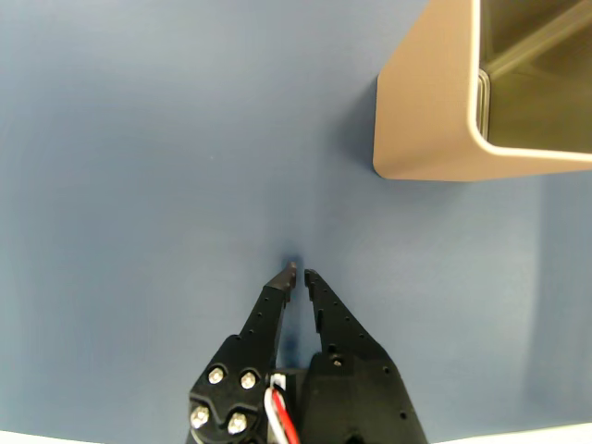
> Is the point at [494, 372] more distant from the camera than 26 cm?
Nope
> I'm wondering how far the point at [318, 154] is from the point at [410, 239]. I need it in cm. Roughly is fine.
9 cm
> How much distance separates the camera from the point at [156, 20]? I need it in cm. Roughly is fine.
15 cm
> distance the point at [48, 69] and the point at [343, 161]
I need it in cm. Roughly is fine.
21 cm
> In this picture, how far from the camera is the point at [48, 69]? I need it in cm. Roughly is fine.
15 cm
> does the camera sit more than 40 cm from the point at [318, 154]
Nope
> Depth estimate for the point at [410, 239], please. I need it in cm. Roughly is fine.
16 cm
